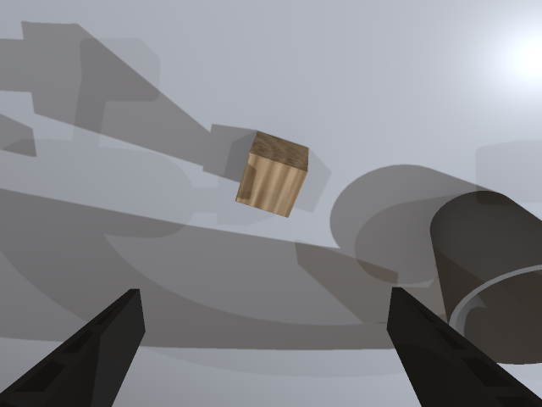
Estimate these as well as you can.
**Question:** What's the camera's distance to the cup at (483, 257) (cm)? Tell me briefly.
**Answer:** That's 15.5 cm.

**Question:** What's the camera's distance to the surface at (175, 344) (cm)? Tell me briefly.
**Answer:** That's 34.0 cm.

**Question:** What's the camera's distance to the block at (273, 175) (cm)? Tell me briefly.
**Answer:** That's 17.4 cm.

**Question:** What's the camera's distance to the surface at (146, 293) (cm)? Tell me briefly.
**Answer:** That's 29.7 cm.

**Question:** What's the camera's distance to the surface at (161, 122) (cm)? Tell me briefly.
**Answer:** That's 20.0 cm.

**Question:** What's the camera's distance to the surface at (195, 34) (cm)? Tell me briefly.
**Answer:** That's 16.9 cm.

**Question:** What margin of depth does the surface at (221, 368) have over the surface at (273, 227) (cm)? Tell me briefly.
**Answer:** By about 12.0 cm.

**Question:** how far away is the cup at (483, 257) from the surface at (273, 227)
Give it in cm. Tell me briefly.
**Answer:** I get 13.0 cm.

